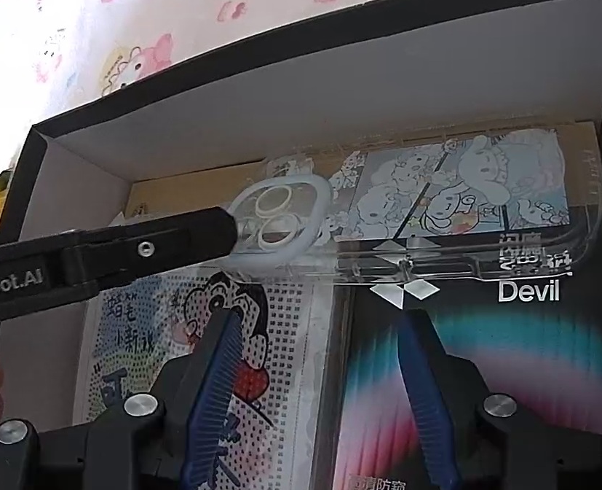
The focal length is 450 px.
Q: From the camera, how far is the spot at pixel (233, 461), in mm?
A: 169 millimeters
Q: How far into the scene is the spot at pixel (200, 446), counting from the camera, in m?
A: 0.082 meters
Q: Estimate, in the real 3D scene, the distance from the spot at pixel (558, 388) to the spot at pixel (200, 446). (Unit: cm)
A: 10.6 centimeters
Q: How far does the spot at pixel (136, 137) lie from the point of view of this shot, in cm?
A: 22.2 centimeters
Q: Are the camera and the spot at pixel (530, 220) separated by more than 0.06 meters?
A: yes
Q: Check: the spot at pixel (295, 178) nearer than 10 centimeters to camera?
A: no
